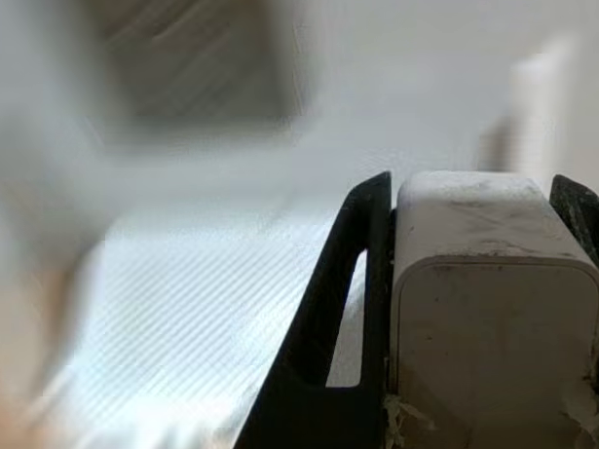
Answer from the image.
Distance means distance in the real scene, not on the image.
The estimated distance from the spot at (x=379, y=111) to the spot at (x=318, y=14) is 2.2 in.
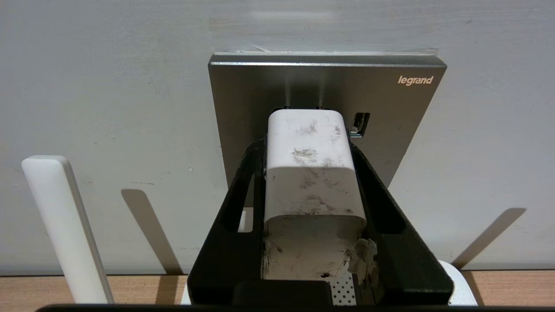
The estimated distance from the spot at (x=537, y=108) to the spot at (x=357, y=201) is 4.4 in.
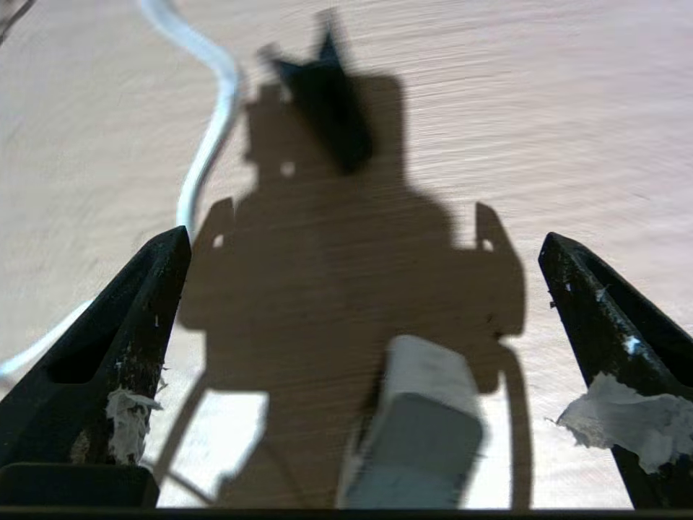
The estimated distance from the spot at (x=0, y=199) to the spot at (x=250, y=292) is 4.8 in.
